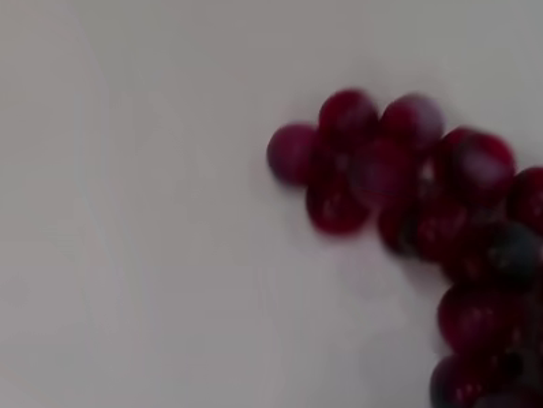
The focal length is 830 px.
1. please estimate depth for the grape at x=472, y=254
About 199 mm from the camera.
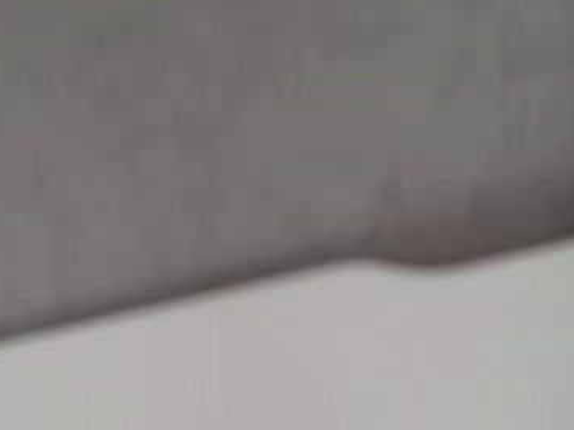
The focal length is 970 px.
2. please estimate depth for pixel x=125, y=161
About 454 mm from the camera.
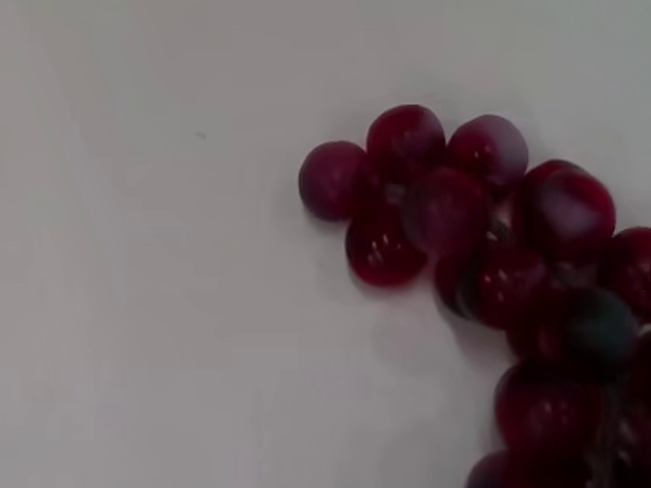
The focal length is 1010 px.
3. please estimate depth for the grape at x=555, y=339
About 192 mm from the camera.
